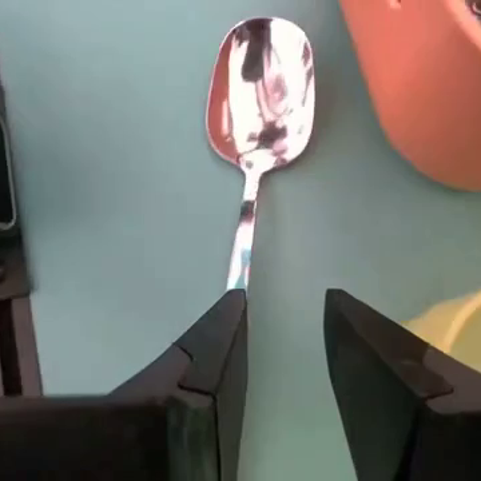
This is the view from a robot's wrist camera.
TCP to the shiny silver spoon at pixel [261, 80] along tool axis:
5.5 cm
